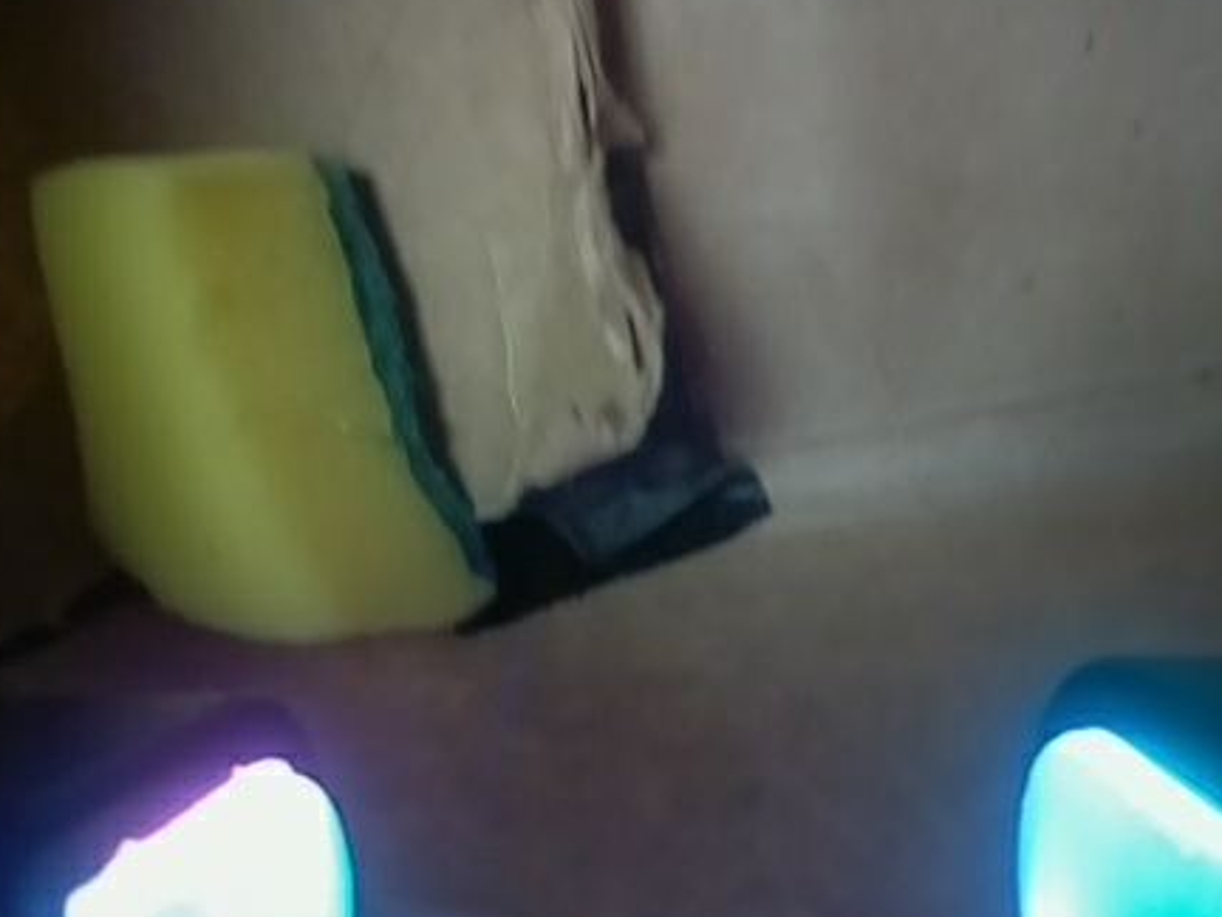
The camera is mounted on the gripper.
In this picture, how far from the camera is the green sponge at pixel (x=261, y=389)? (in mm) Around 108 millimeters.
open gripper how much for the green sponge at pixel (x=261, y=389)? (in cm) Maybe 4.2 centimeters.
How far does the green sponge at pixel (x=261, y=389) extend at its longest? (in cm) around 5.9 centimeters
